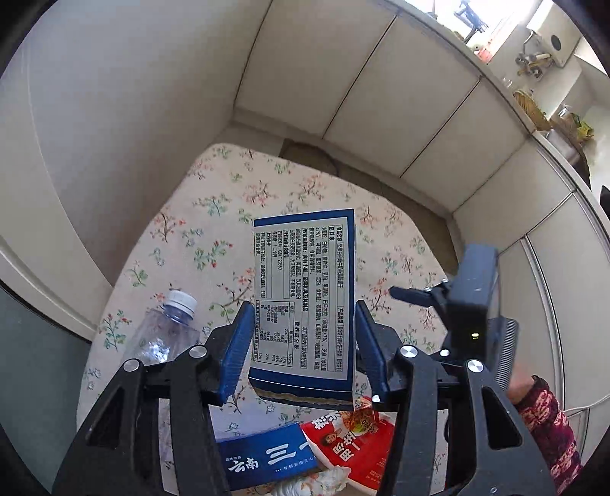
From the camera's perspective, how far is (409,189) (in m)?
1.05

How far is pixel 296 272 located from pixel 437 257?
102.6cm

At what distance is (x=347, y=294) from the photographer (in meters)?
0.11

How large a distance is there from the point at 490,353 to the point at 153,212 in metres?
0.68

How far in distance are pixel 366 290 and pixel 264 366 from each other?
26.0cm

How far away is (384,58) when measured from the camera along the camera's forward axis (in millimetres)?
580

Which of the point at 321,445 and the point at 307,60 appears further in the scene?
the point at 307,60

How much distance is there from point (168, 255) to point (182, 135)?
17.06 inches

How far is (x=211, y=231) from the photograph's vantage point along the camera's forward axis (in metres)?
0.29

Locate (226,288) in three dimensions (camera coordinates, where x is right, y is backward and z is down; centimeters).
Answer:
(-9.3, -26.4, 4.5)

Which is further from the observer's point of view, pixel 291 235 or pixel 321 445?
pixel 321 445

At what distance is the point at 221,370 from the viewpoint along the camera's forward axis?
0.07m

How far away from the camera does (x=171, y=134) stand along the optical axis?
0.45 m

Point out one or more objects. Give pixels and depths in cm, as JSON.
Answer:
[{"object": "flowered table", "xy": [214, 214], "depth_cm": 30.5}, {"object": "blue biscuit box", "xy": [305, 301], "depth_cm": 11.3}]

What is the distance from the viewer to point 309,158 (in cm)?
93.4

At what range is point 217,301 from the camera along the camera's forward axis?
0.825 feet

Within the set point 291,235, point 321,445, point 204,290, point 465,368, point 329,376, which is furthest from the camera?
point 204,290

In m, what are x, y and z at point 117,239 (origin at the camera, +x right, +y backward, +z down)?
(-0.384, -0.370, -0.021)
